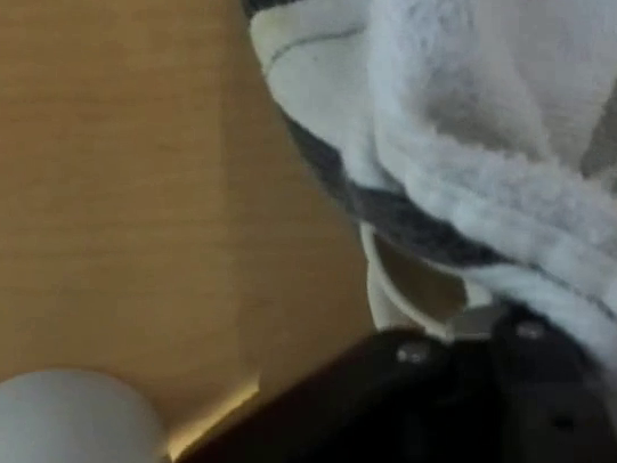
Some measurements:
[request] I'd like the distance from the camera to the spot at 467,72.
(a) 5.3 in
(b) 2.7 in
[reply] a
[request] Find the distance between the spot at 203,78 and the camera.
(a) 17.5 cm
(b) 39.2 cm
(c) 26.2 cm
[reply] c
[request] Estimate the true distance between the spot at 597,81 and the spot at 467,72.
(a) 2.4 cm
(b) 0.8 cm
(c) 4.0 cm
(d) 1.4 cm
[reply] a
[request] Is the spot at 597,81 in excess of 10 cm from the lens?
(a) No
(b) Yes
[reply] b
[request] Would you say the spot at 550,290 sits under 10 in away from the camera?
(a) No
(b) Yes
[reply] b
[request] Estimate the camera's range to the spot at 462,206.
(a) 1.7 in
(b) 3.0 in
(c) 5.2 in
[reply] c
